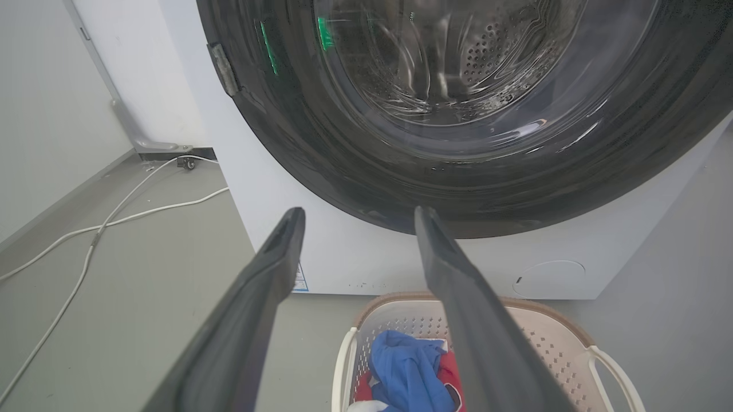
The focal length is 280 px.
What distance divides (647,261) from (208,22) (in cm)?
89.0

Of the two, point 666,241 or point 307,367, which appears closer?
point 307,367

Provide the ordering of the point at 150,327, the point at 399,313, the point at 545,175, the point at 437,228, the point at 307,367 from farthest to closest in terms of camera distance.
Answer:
the point at 150,327
the point at 307,367
the point at 399,313
the point at 545,175
the point at 437,228

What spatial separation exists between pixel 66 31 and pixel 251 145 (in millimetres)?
929

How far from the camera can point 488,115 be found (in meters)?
0.35

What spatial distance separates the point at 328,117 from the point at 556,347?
414mm

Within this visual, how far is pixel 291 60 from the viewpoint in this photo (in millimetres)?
270

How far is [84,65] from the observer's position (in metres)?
0.82

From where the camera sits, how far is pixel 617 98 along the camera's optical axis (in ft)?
0.87

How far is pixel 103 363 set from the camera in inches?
19.15

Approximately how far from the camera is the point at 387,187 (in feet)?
1.09

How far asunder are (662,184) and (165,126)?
129.0 cm

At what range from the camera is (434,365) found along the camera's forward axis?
0.34 metres

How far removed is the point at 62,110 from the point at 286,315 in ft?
2.93

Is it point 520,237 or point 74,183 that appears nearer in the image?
point 520,237

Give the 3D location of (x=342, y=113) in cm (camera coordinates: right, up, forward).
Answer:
(-2.3, 9.4, 31.2)

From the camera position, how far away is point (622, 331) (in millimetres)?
475

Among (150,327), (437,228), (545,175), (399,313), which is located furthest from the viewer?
(150,327)

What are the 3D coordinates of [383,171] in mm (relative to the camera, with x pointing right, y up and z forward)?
(23, 31, 328)

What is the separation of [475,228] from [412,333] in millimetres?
196

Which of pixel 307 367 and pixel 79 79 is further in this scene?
pixel 79 79

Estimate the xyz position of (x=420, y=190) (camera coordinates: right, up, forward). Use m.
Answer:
(0.067, 0.009, 0.333)

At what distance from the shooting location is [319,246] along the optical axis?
0.45 metres
